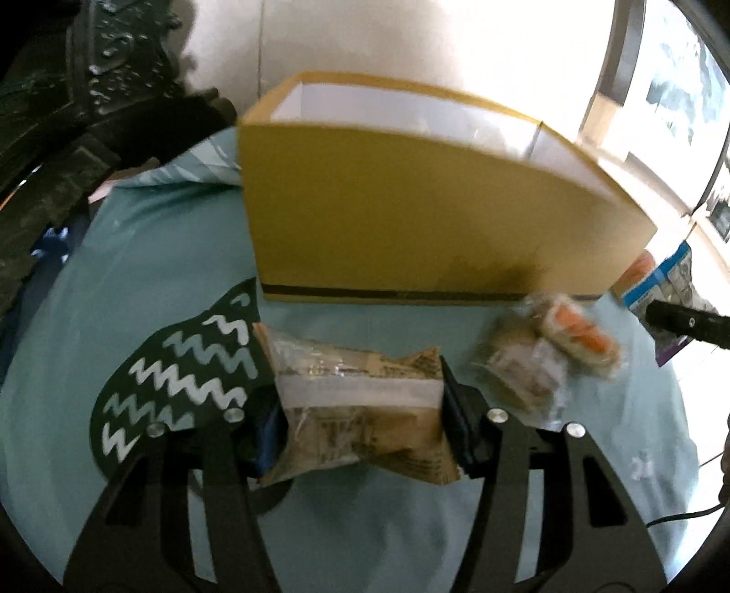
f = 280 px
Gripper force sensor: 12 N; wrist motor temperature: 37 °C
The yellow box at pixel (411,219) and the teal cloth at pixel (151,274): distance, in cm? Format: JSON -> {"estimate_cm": 19.9}
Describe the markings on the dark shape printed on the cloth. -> It has rows of wavy zigzag lines in white and grey-green.
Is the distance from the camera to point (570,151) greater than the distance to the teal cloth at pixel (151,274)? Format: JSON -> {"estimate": true}
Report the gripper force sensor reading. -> The gripper force sensor reads 12 N.
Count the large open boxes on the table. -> One box.
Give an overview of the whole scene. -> A gripper holds a crinkly brown wrapped package above a table covered with a blue-green cloth. Behind it is a large open yellowish box with a pale interior, with other wrapped items lying to the right. At the right edge, another dark gripper-like tool is next to a blue and silver packet.
